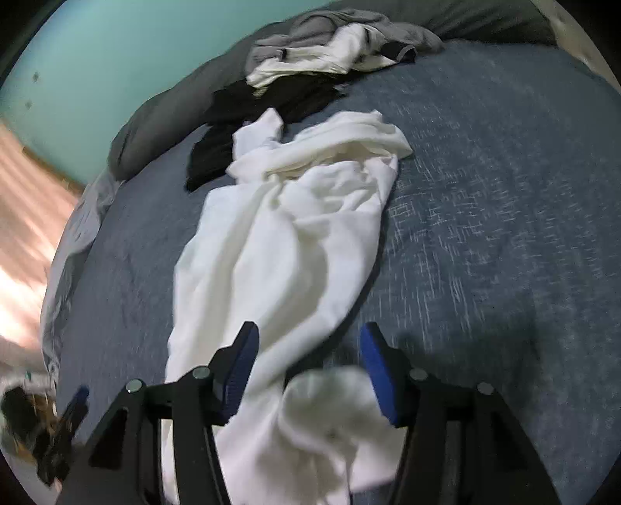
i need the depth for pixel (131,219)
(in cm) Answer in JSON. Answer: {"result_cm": 55.2}
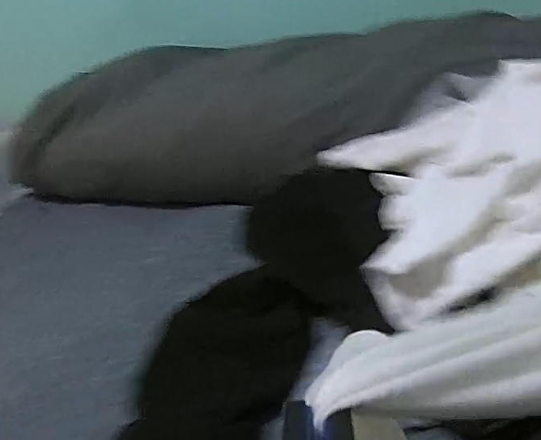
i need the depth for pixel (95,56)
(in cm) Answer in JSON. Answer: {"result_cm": 116.8}
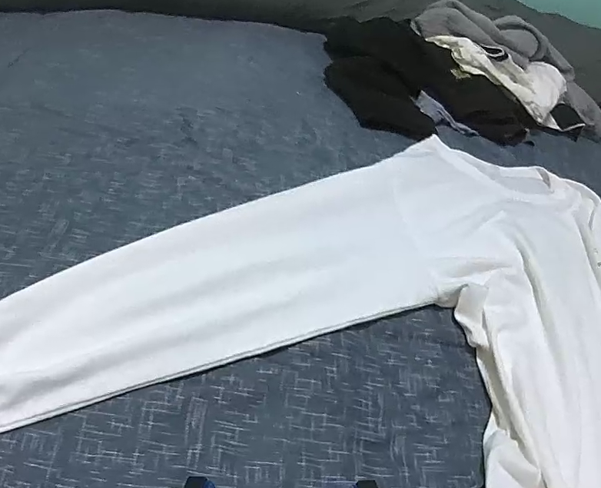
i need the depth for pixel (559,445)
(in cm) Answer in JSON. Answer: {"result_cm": 30.3}
